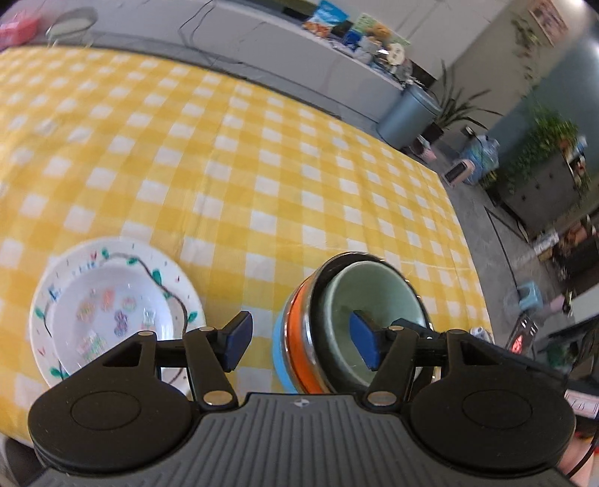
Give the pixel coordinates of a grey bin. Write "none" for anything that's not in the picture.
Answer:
(x=408, y=112)
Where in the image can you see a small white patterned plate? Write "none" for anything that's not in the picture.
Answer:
(x=112, y=311)
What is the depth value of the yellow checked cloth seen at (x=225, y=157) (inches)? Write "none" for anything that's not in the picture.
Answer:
12.7
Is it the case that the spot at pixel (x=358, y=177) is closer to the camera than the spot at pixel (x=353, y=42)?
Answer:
Yes
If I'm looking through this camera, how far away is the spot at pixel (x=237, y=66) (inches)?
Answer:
49.1
